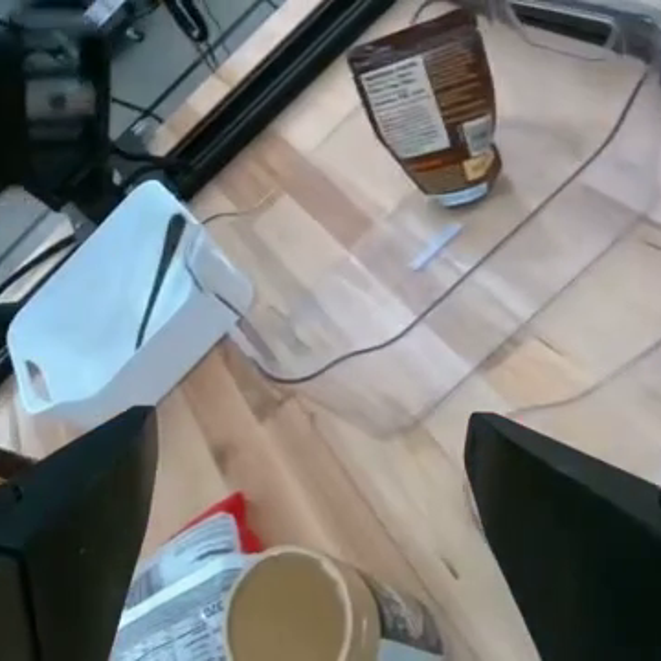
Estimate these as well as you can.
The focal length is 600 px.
Q1. If I want the fingers aimed exactly at the brown packet at [419, 67], how do I shift them without going forward?
(A) left by 84 millimeters; down by 80 millimeters (B) left by 84 millimeters; up by 80 millimeters (C) right by 84 millimeters; up by 80 millimeters (D) right by 84 millimeters; down by 80 millimeters
A1. C

Q2. how far ahead of the gripper tips is the brown packet at [419, 67] along its axis
(A) 75 millimeters (B) 147 millimeters (C) 38 millimeters (D) 288 millimeters
A2. D

